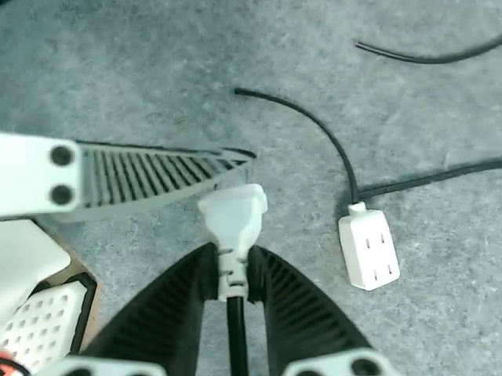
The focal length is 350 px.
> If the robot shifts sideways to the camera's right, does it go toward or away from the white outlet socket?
toward
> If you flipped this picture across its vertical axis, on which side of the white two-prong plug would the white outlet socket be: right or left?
left
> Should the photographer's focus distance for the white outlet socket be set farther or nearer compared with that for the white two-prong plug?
farther
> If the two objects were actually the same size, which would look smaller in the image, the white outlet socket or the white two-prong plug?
the white outlet socket
